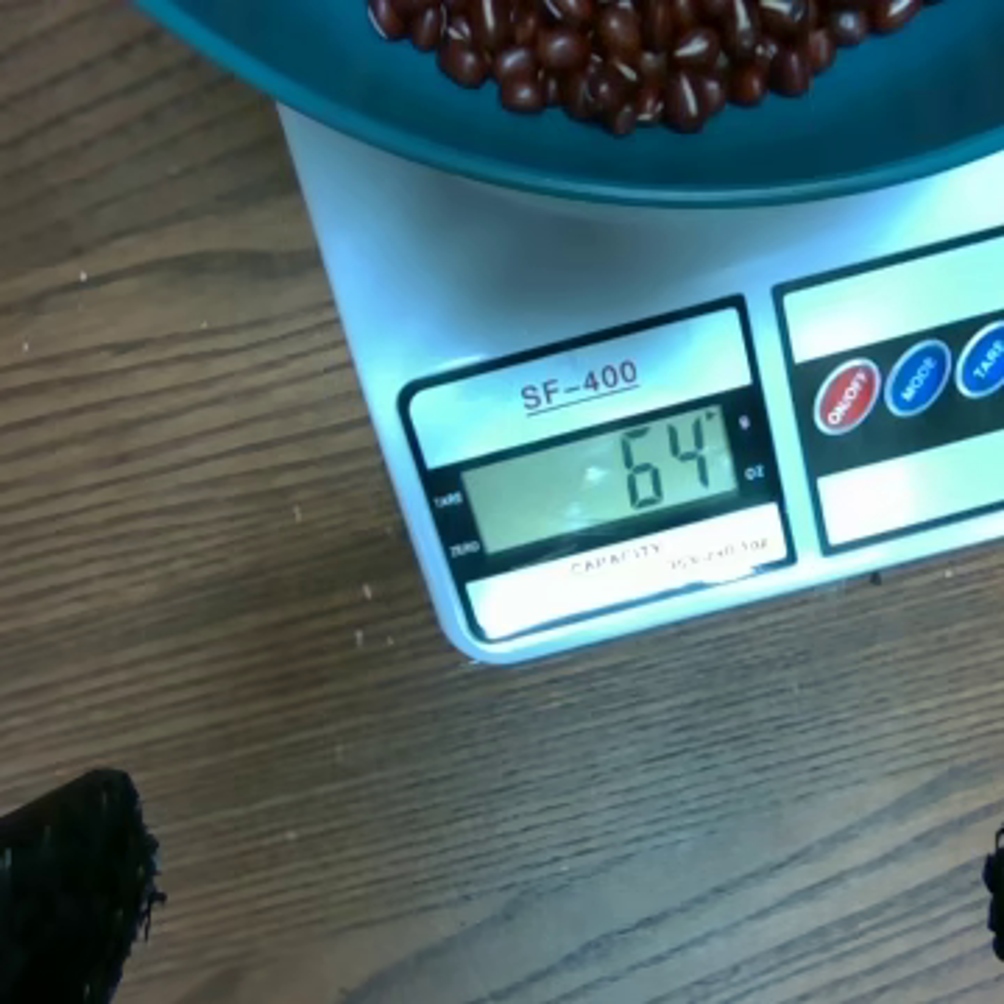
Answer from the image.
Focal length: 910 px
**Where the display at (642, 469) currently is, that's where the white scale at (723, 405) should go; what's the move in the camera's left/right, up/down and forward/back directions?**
left: 1.6 cm, down: 1.2 cm, forward: 0.3 cm

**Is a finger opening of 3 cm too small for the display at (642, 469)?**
no

